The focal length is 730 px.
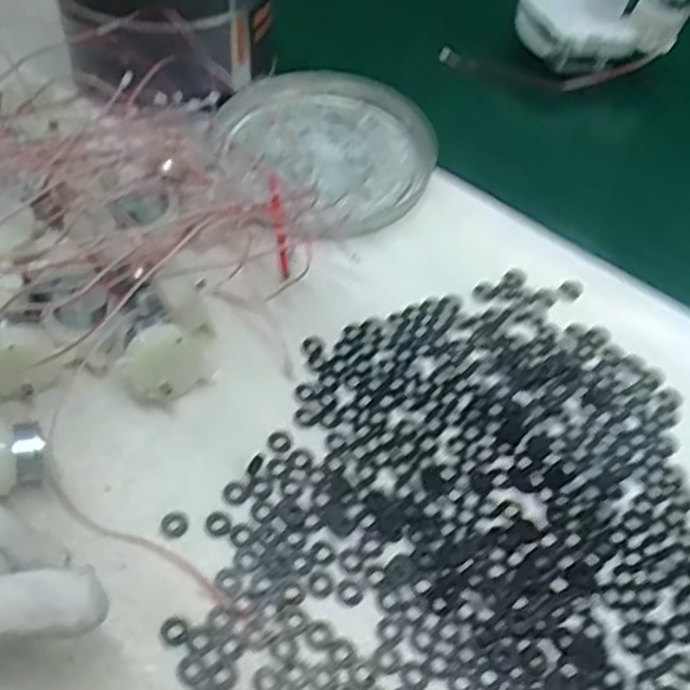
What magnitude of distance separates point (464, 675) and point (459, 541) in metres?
0.050

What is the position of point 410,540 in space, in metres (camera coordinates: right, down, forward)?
(0.027, 0.079, 0.296)

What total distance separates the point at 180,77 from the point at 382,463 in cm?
25.1

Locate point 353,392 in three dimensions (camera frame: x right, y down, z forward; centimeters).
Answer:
(0.4, 2.2, 33.7)

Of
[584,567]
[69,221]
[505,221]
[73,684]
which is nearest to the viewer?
[73,684]

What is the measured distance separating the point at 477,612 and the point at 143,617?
0.126 m

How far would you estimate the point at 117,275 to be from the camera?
325 millimetres

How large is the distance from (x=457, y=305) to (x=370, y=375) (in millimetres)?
64

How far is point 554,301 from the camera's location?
37.8cm

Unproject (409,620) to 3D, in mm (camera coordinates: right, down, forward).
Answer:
(24, 105, 278)

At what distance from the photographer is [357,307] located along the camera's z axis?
0.363 metres

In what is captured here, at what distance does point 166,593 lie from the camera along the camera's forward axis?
27.8 centimetres

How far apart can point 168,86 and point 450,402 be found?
0.244 meters

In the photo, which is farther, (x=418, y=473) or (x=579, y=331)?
(x=579, y=331)

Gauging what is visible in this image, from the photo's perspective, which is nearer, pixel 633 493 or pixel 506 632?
pixel 506 632

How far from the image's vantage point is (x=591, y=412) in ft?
1.116

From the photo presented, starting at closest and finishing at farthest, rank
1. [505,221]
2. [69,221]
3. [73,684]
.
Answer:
[73,684]
[69,221]
[505,221]

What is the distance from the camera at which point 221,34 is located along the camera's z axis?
40.8 centimetres

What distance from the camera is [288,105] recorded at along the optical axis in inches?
17.94

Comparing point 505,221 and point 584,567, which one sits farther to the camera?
point 505,221

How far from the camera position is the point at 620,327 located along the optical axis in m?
0.368

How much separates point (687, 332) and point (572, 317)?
5.8cm

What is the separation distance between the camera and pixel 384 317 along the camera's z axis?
0.365 m
